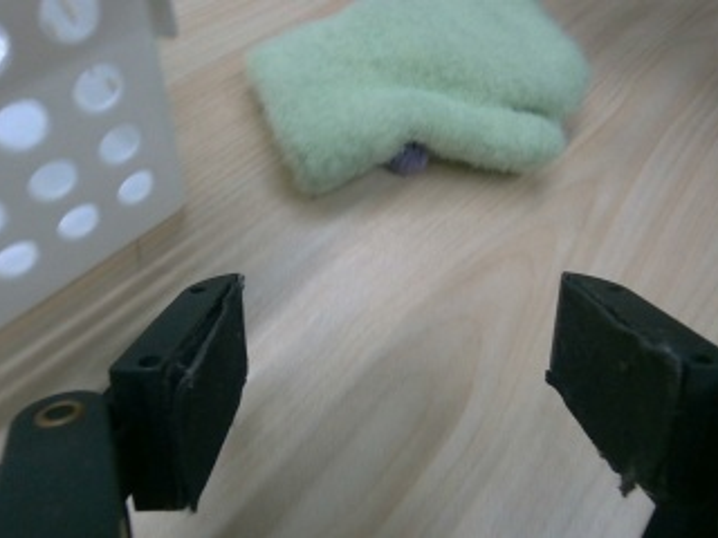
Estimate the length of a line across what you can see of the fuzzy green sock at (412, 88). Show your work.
True span ≈ 10.7 cm
Edge pixels: (264, 105), (586, 70)
Apparent span = √((586 − 264)² + (105 − 70)²) = 324 px
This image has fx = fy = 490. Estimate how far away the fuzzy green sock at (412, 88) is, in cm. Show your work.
Distance = focal length × true span / apparent span = 490 × 10.7 / 324 = 16.2 cm
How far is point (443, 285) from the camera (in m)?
0.142
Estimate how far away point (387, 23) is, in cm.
15.9
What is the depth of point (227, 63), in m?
0.174
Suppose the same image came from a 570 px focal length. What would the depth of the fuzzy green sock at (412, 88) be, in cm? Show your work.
Distance = focal length × true span / apparent span = 570 × 10.7 / 324 = 18.8 cm
